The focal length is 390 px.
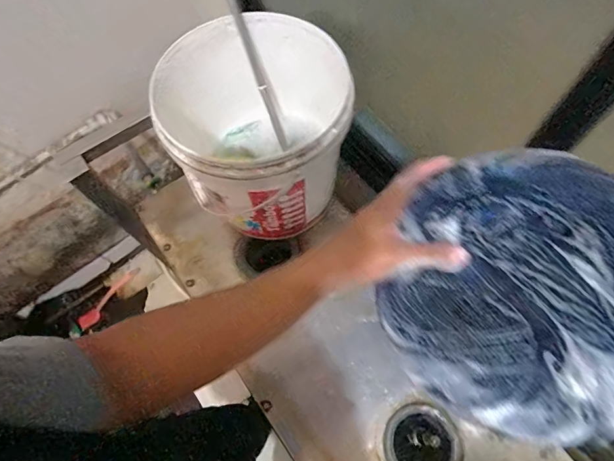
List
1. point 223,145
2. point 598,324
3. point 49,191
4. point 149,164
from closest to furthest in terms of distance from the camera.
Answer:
point 598,324
point 223,145
point 49,191
point 149,164

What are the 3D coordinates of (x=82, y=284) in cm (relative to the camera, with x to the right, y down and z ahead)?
(-82.3, 19.5, 144.3)

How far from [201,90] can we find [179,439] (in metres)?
0.62

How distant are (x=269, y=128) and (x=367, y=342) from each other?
493mm

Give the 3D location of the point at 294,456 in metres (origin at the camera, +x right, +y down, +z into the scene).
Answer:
(-0.021, 0.396, 0.687)

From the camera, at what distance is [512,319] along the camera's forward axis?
1.049 feet

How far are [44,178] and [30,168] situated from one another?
0.05m

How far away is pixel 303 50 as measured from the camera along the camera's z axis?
2.302ft

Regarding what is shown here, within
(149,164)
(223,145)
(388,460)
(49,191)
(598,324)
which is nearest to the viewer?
(598,324)

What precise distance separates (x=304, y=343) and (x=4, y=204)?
89.0 centimetres

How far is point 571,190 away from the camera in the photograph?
1.118 ft

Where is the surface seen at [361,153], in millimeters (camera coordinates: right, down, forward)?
(110, -156, 768)

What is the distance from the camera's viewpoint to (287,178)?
0.55m

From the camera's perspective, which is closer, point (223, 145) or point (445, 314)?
point (445, 314)

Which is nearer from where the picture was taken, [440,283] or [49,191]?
[440,283]

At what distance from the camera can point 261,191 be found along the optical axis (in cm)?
60.8

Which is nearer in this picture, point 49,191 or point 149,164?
point 49,191

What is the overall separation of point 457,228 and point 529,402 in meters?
0.15

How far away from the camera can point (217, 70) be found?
70.5 cm

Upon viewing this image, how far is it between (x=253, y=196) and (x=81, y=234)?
927mm

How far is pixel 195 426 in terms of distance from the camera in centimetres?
69.2

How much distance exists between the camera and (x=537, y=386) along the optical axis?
299 mm

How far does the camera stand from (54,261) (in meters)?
1.29
